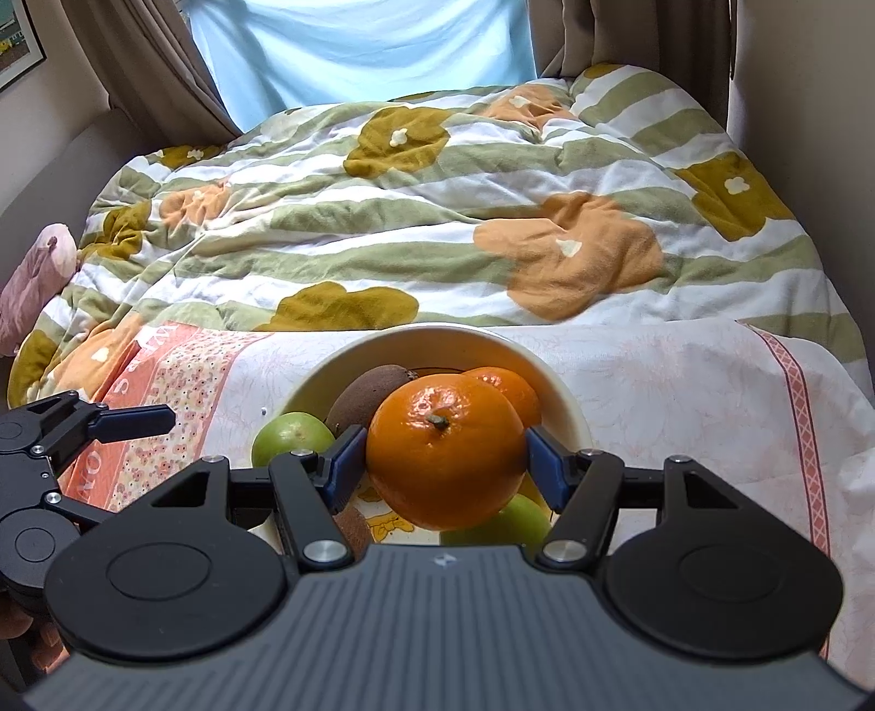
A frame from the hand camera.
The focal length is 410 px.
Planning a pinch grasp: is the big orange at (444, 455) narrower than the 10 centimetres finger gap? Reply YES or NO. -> YES.
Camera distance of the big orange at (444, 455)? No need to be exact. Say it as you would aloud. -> Eleven centimetres.
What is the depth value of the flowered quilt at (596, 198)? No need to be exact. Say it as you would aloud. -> Sixty-one centimetres.
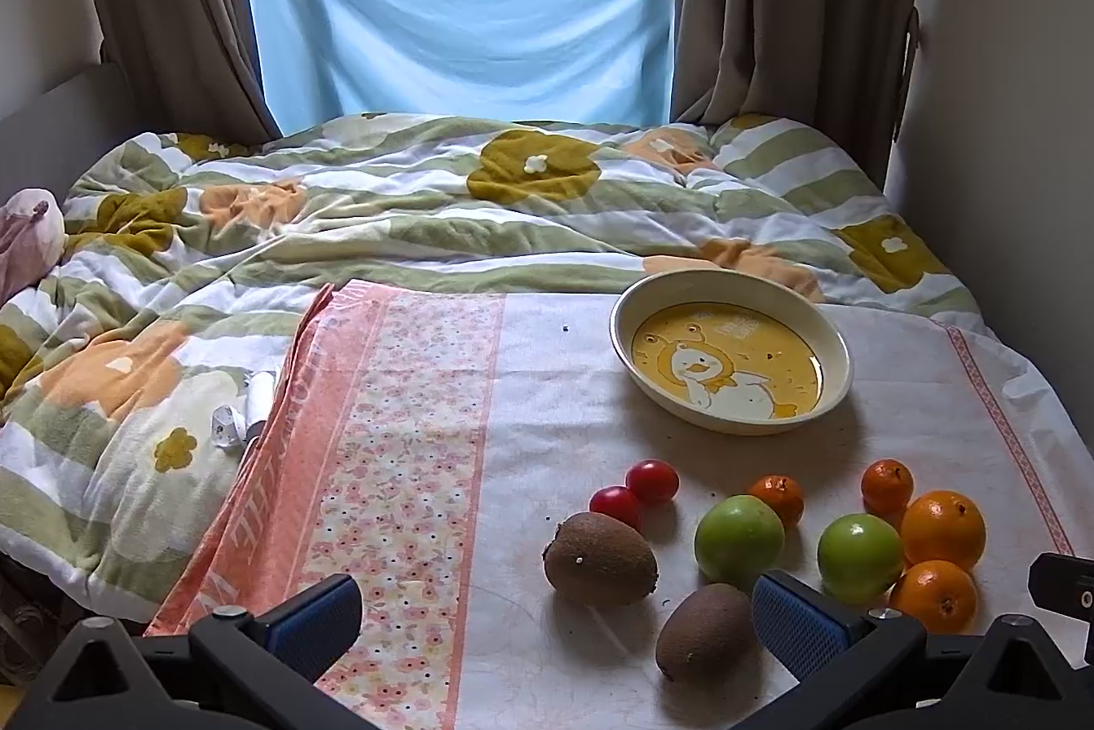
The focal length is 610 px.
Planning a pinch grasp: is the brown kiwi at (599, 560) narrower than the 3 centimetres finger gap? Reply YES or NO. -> NO.
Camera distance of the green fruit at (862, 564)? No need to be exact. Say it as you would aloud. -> Thirty-one centimetres.
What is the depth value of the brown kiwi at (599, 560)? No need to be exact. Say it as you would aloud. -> Thirty-two centimetres.
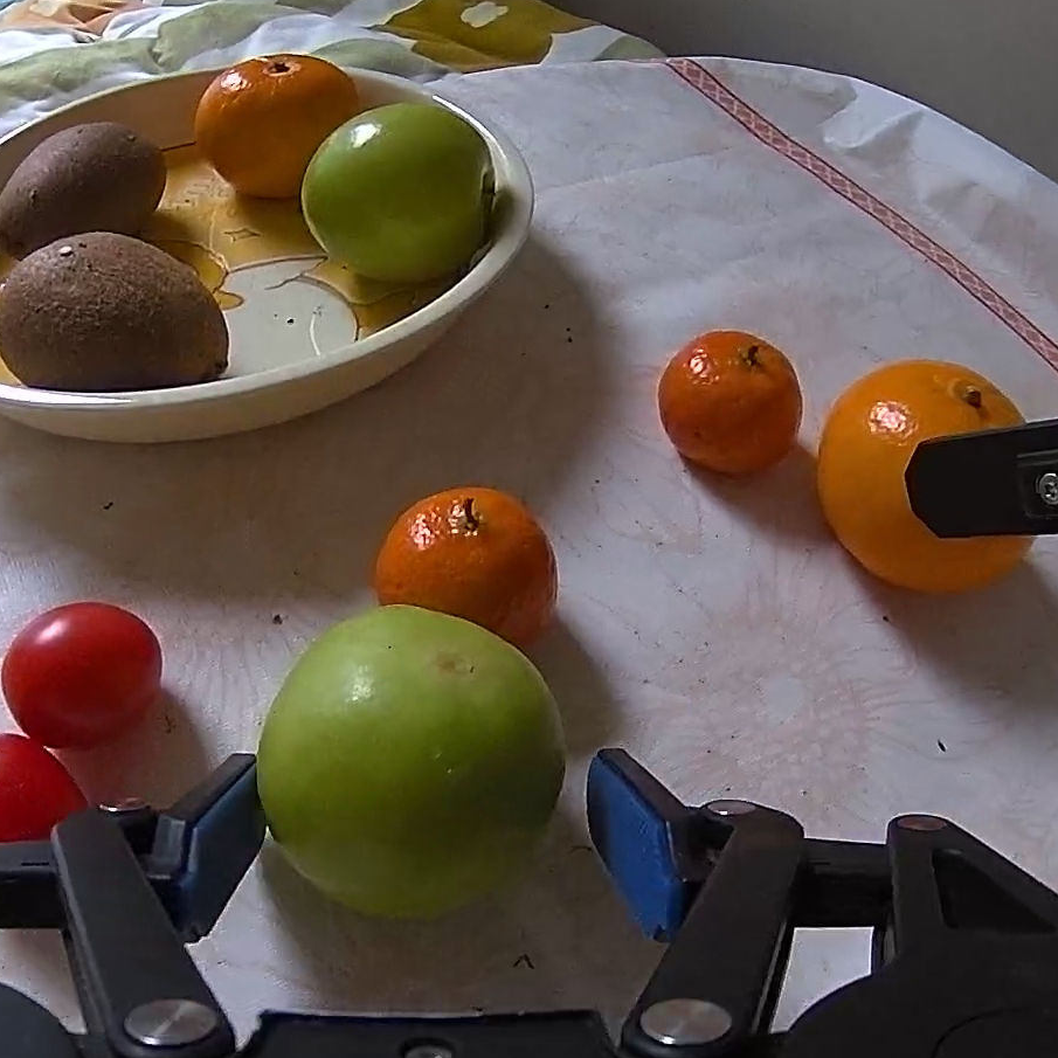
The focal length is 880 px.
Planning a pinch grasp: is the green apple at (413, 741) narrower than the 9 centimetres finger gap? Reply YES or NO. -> YES.
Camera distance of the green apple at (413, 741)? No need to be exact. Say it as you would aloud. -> Twelve centimetres.
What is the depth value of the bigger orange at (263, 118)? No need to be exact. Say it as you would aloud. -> Twenty-five centimetres.
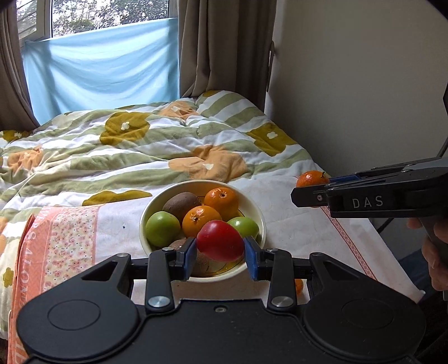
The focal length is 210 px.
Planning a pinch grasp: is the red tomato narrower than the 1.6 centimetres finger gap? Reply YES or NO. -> NO.
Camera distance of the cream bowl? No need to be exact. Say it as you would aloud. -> Thirty-nine centimetres.
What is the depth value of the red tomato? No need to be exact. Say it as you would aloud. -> Fourteen centimetres.
